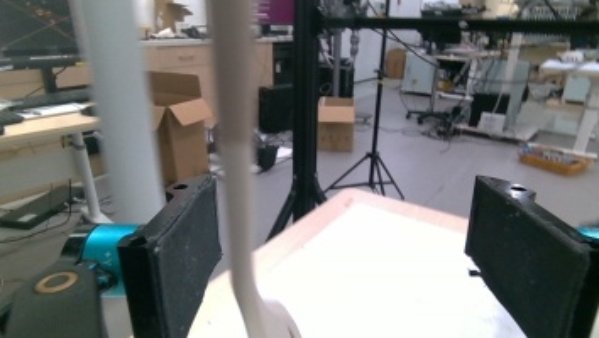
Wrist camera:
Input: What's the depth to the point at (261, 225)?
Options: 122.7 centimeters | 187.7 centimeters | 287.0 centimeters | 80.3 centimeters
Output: 187.7 centimeters
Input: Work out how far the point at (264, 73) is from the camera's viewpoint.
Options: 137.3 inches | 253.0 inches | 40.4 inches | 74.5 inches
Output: 137.3 inches
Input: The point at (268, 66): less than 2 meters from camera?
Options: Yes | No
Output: No
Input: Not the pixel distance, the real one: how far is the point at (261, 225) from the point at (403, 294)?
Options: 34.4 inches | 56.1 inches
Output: 56.1 inches
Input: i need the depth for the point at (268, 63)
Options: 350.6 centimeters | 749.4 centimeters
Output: 350.6 centimeters
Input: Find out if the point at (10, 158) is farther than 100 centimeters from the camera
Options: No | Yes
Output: Yes
